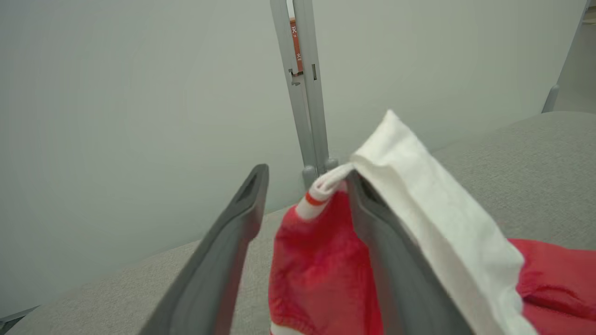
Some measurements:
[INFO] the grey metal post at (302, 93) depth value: 51.9 centimeters.
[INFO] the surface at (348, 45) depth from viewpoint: 49.2 centimeters.
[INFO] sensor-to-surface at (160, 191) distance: 54.0 centimeters.
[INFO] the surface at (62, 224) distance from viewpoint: 51.1 centimeters.
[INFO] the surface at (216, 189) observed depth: 57.9 centimeters.
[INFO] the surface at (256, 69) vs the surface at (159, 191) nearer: The surface at (256, 69).
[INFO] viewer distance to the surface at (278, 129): 54.6 centimeters.
